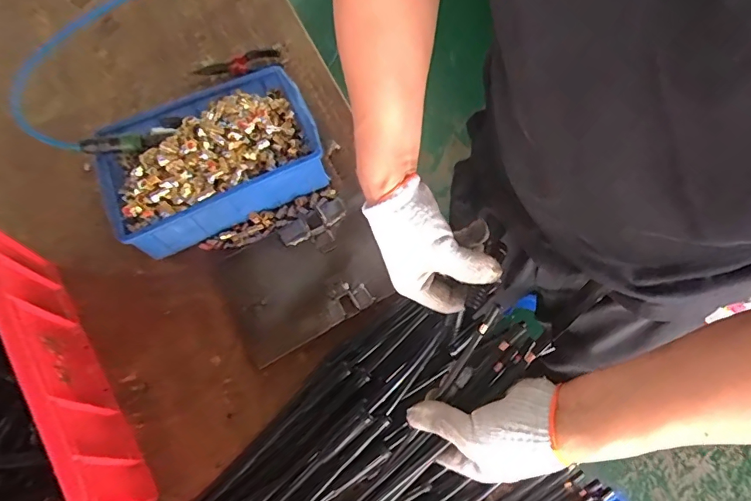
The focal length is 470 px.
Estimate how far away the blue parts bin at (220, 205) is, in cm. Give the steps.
Opposite edges: (103, 205), (315, 120)
Real size ≈ 33.3 cm
Size in the image = √((315 − 103)² + (205 − 120)²) = 228 px
Depth = focal length × real size / size in the image = 470 × 33.3 / 228 = 68.6 cm
